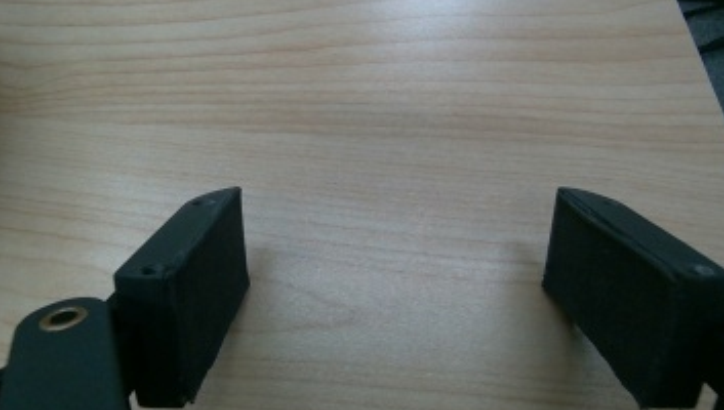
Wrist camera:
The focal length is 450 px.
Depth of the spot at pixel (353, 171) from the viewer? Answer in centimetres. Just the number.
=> 12.0
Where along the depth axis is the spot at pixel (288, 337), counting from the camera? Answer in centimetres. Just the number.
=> 10.0
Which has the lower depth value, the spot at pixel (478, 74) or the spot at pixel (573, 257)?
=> spot at pixel (573, 257)
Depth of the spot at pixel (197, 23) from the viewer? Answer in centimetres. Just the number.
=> 14.6
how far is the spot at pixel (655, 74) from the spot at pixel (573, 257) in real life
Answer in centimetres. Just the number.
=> 8.8
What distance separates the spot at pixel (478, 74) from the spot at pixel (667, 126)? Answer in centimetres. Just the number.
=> 5.5
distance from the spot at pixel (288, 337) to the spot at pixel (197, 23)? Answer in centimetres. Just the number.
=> 10.8
